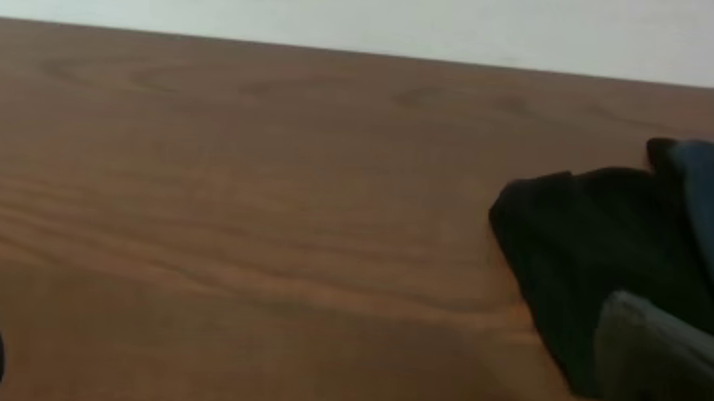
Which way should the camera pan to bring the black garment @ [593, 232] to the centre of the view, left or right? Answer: Right.
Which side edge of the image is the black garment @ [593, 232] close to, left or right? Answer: Right.
